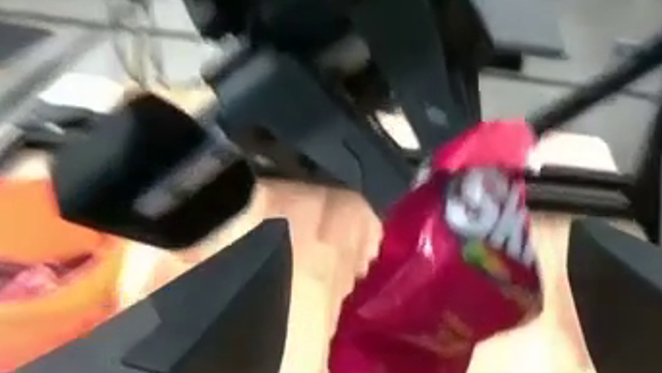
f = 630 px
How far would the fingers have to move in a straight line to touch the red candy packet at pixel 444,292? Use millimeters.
18 millimeters
